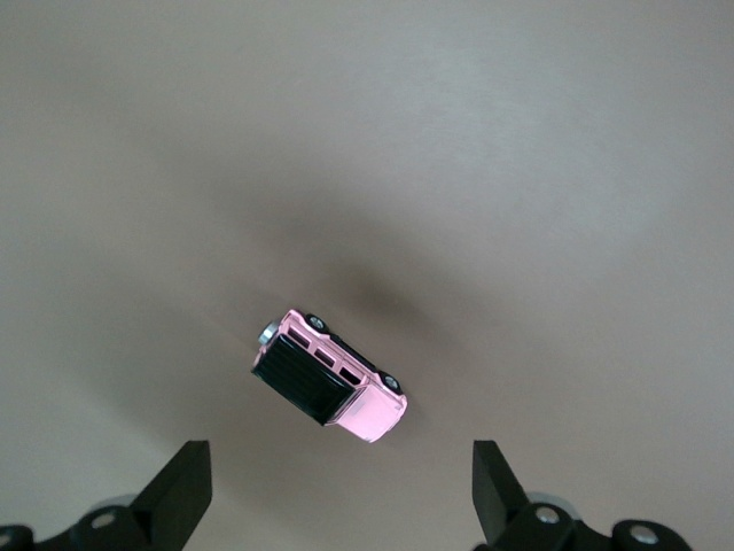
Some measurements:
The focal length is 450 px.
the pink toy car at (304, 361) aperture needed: 6.2 cm.
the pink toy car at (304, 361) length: 12.8 cm.
